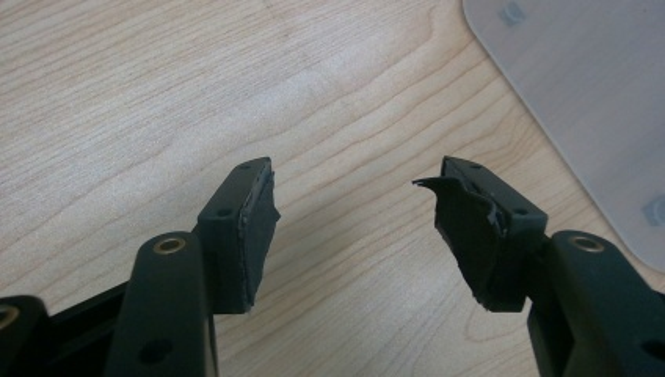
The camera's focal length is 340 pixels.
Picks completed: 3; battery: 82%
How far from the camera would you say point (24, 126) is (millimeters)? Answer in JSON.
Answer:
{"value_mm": 126}
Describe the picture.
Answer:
An open black gripper with worn, peeling finger pads is over a light wood-grain surface, with part of a translucent plastic item at the upper right.
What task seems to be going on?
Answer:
No clear task is visible; the gripper is open and empty above a wooden surface.
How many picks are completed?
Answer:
3 picks are completed.
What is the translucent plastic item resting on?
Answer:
The translucent plastic item is resting on a light wood-grain surface.
